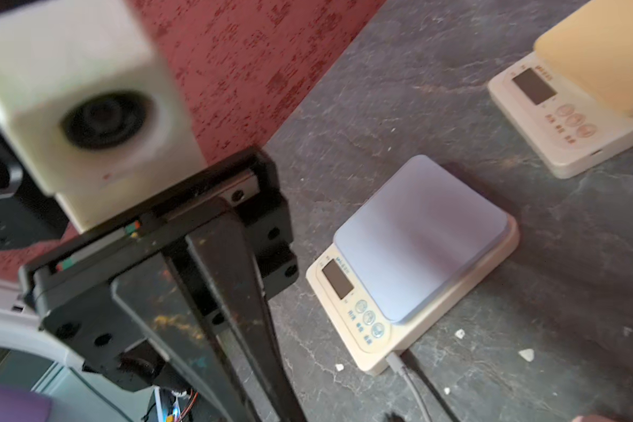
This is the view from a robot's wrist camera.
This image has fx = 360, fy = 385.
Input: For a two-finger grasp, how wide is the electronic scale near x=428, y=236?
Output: 17.1 centimeters
